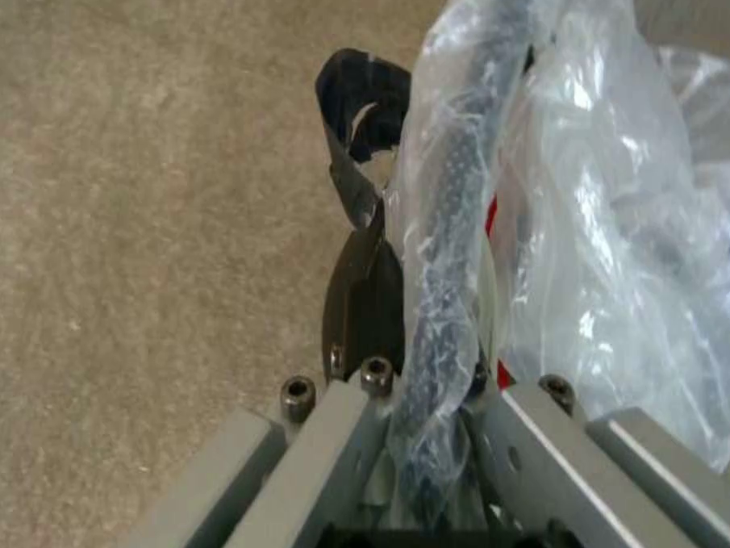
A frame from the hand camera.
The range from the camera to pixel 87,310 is 31.7 cm.
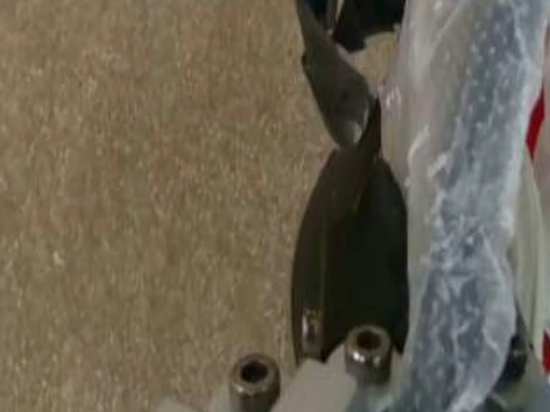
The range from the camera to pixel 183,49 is 40.9 cm.
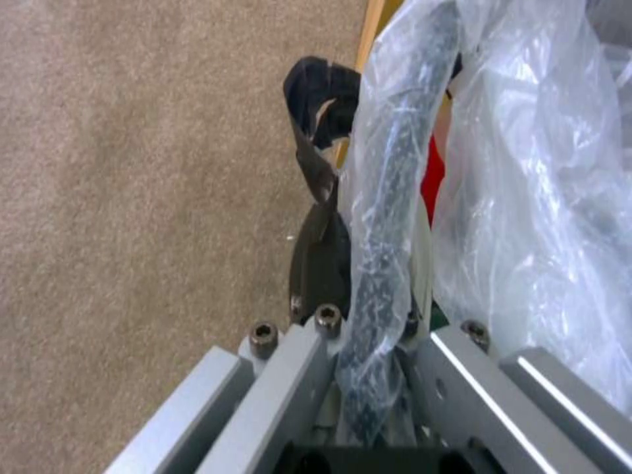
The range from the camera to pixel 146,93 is 42.5 cm.
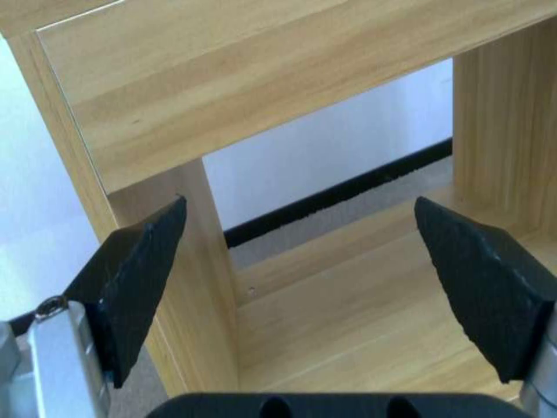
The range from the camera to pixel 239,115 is 18.0 cm.
